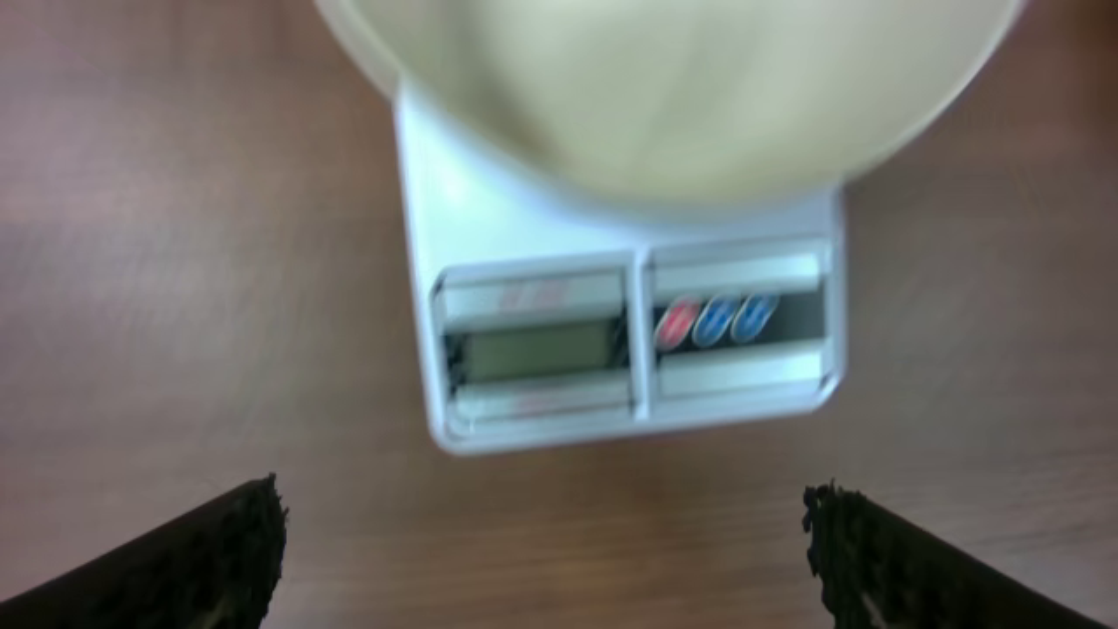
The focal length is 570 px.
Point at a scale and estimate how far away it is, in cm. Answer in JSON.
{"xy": [619, 324], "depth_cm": 20.0}
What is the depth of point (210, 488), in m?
0.210
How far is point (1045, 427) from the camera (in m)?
0.237
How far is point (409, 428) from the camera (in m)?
0.215
